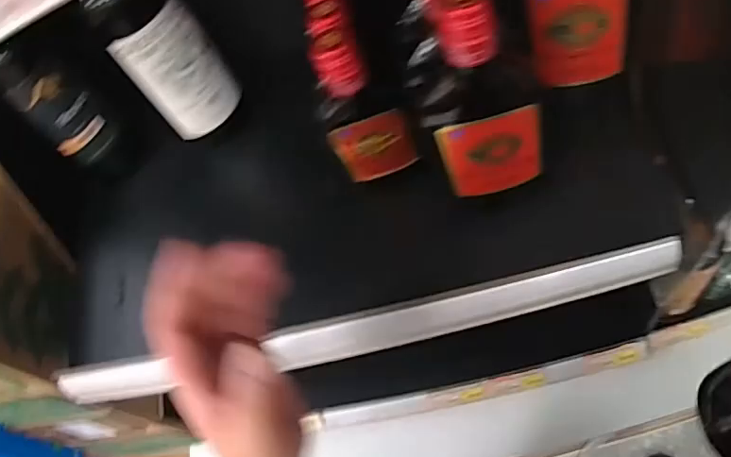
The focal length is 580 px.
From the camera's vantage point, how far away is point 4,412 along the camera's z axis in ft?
1.73

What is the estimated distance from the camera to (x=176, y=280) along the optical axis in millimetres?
280

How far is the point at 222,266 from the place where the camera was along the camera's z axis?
0.29 meters

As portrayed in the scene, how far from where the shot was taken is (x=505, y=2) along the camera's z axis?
1.198 ft

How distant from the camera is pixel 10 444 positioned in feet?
2.03

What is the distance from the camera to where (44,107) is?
18.24 inches
